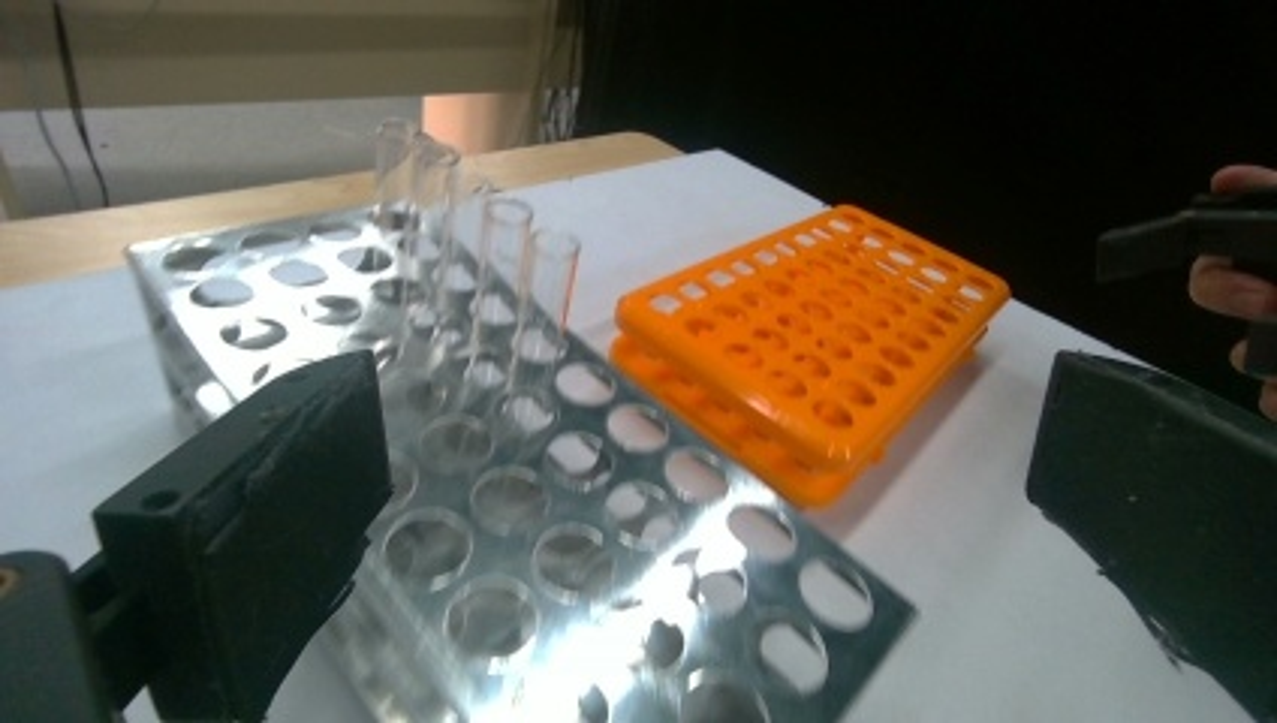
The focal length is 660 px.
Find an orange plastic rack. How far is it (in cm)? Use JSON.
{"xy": [799, 338], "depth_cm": 30.1}
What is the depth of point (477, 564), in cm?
14.7
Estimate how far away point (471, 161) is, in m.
0.546
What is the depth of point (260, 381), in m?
0.178
